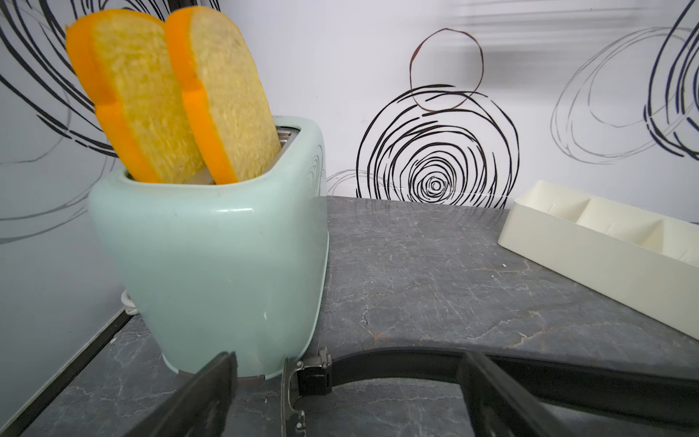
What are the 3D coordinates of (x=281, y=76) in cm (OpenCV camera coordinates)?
(-12.3, -25.1, 45.4)

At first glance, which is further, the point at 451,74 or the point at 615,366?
the point at 451,74

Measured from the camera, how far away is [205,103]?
0.140 meters

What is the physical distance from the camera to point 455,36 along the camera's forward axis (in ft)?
1.293

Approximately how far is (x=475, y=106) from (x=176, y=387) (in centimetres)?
54.3

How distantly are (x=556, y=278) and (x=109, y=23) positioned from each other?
0.471 metres

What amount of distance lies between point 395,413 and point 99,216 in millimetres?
236

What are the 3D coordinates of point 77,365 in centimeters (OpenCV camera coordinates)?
(-24.5, 12.3, 22.0)

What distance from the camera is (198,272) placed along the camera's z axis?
14.6 cm

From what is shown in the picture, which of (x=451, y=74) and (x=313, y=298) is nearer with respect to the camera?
(x=313, y=298)

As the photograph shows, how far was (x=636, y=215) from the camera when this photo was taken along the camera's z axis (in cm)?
32.2

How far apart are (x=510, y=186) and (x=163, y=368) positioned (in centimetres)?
59.2

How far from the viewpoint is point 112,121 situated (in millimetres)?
134

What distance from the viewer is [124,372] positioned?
21.6 cm

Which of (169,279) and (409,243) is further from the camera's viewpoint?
(409,243)

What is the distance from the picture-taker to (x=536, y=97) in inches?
16.44

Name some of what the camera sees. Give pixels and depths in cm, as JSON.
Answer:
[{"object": "toaster", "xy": [212, 272], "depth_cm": 14.6}]

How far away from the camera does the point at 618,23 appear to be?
362 millimetres
